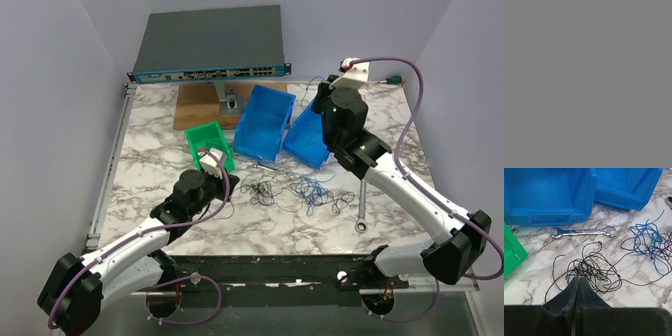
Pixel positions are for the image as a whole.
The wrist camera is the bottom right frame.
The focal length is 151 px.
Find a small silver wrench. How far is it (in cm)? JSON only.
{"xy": [582, 232], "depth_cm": 32.7}
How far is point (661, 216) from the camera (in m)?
0.429
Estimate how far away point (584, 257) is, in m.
0.309
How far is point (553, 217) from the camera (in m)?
0.274
